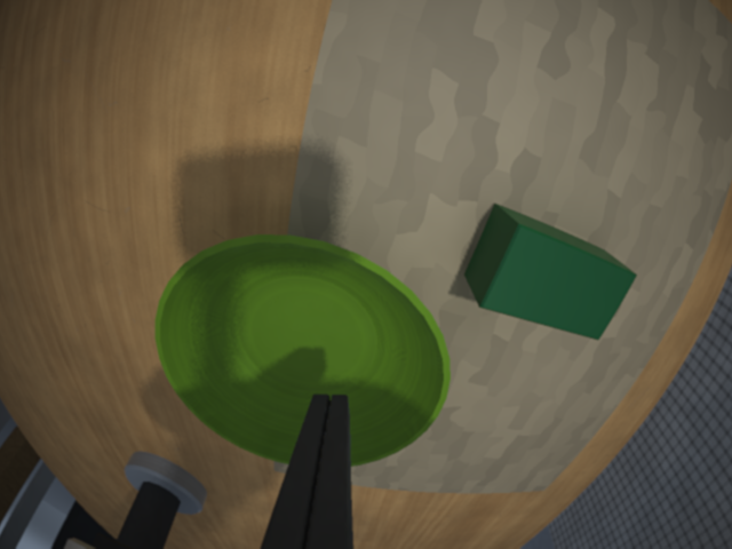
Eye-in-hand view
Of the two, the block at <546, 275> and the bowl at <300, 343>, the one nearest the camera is the block.
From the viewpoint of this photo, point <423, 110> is 13.0 cm away.
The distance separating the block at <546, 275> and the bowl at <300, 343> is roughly 12.5 cm.
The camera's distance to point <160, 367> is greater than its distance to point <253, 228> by 4.5 cm.
